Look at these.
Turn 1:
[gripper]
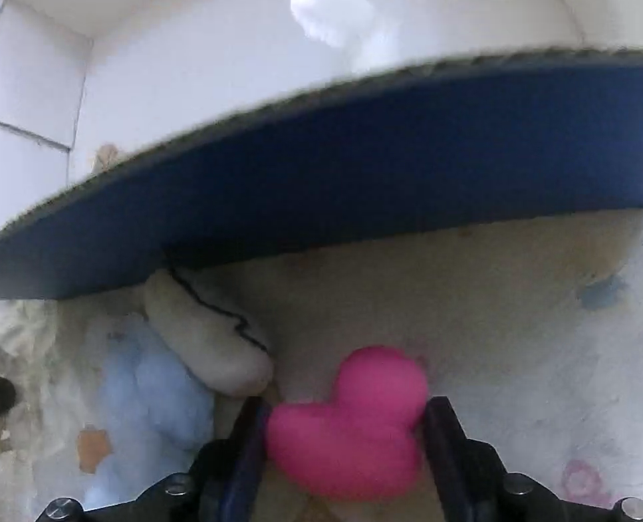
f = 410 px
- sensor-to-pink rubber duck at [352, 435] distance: 10.1 cm
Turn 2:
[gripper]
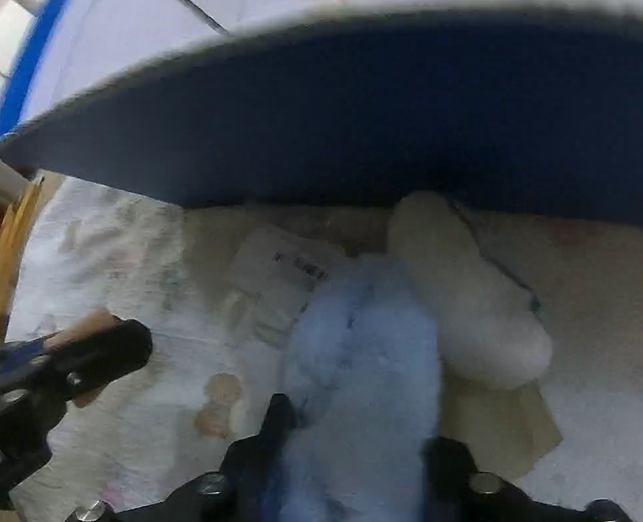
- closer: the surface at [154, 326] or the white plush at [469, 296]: the white plush at [469, 296]
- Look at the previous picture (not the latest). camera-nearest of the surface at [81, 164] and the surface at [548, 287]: the surface at [548, 287]
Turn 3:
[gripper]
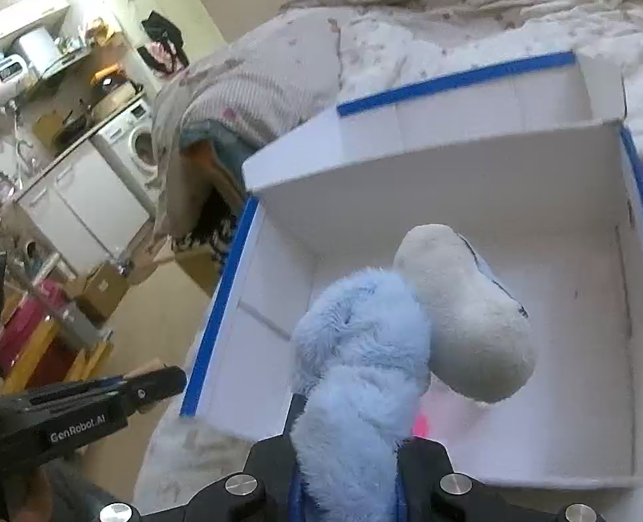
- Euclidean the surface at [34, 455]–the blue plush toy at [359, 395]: 15.5 cm
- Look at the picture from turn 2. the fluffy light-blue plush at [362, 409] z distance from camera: 8.3 cm
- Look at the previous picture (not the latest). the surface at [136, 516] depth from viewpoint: 6.4 cm
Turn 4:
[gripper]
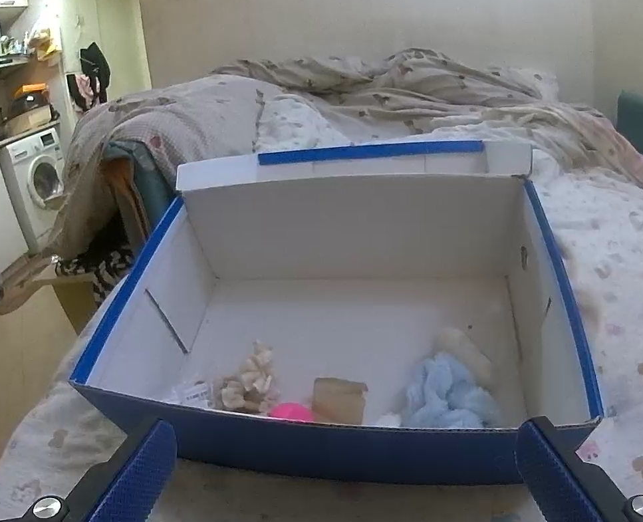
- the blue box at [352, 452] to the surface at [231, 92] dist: 114.7 cm
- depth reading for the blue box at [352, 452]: 21.7 cm
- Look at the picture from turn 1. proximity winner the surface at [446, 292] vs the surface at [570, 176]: the surface at [570, 176]
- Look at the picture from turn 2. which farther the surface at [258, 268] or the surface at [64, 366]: the surface at [258, 268]
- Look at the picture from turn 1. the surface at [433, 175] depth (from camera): 8.0 cm
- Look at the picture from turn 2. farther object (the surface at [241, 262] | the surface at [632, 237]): the surface at [241, 262]
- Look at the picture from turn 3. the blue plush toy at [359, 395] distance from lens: 8.7 cm
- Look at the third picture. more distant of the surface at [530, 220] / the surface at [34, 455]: the surface at [530, 220]
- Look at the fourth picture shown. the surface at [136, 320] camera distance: 32.0 cm
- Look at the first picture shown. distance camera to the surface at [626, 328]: 10.9 cm
